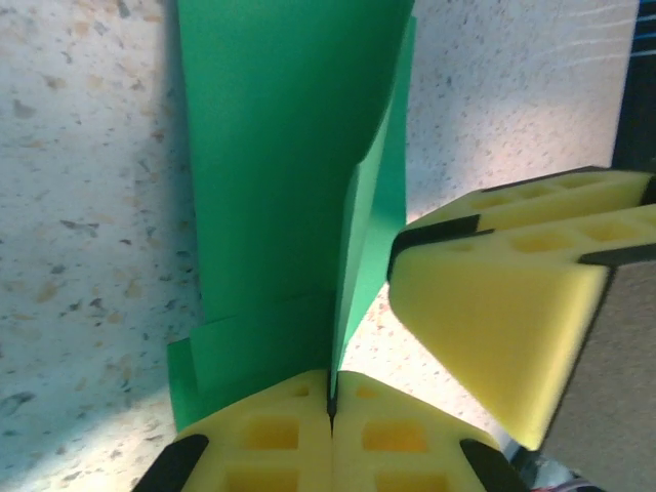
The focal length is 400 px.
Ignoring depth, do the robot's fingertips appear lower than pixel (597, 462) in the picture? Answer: No
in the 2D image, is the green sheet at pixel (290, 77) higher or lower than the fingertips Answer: Higher
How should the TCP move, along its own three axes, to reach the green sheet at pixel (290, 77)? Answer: Left 1.2 centimetres; up 6.5 centimetres; forward 4.3 centimetres
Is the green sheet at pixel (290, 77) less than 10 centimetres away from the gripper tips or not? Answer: Yes
